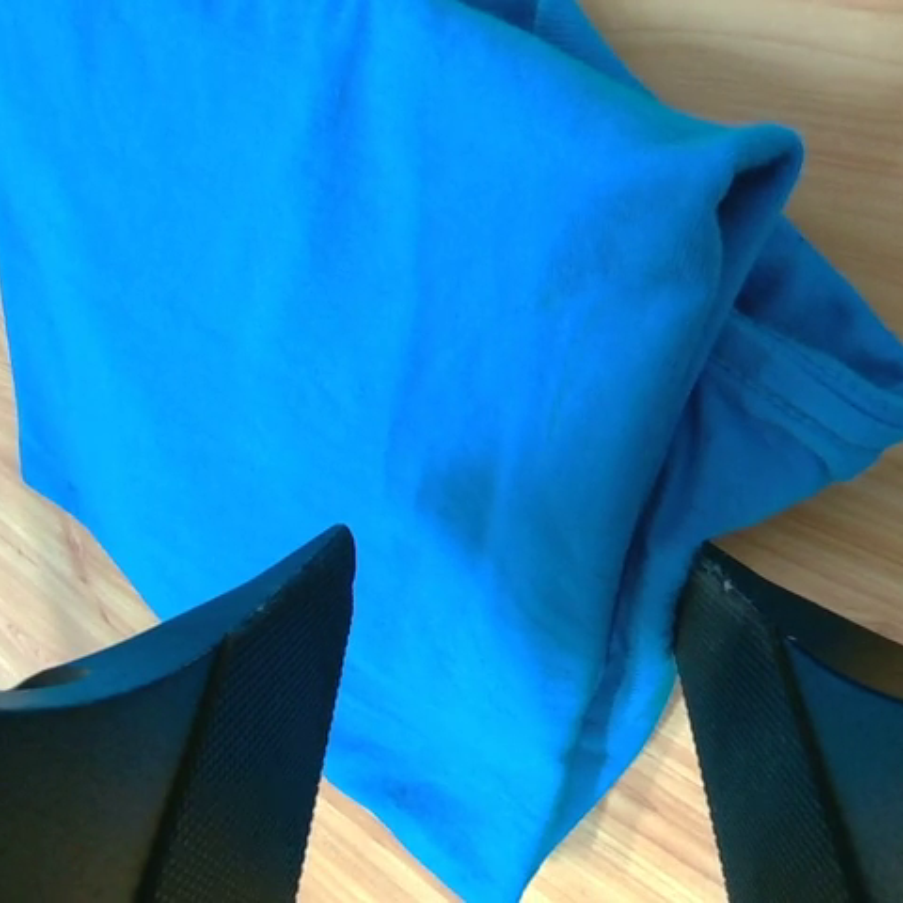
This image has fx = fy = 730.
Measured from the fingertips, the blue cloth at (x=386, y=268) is 62 millimetres away.
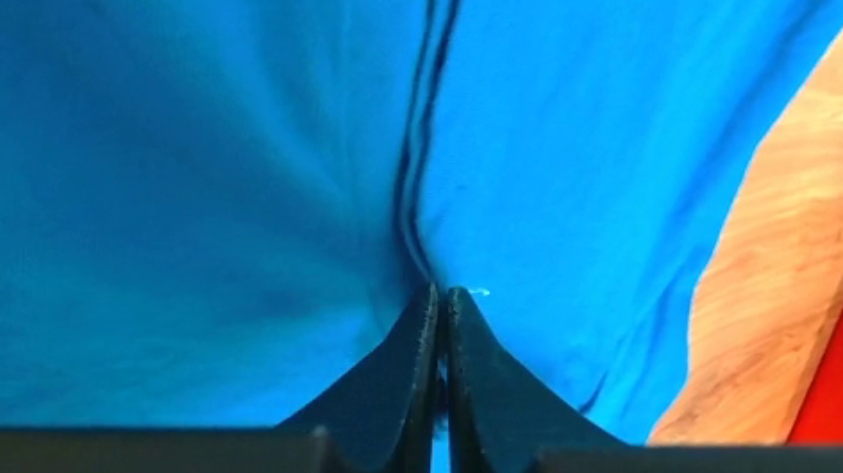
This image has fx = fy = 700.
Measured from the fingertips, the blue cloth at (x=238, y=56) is 66 millimetres away.
